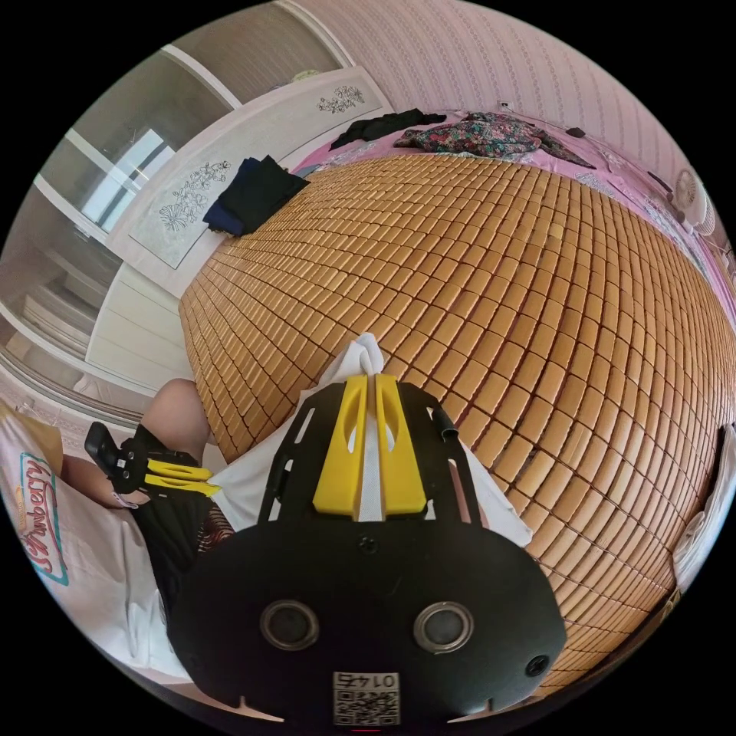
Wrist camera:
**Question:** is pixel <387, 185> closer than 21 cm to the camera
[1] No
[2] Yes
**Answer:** 1

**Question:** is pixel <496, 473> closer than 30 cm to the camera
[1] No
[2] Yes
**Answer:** 2

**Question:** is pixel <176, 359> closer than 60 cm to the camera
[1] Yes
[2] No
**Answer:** 2

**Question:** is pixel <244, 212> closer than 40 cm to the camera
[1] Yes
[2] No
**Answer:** 2

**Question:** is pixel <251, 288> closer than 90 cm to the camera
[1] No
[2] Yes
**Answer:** 2

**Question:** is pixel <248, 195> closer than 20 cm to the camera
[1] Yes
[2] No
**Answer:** 2

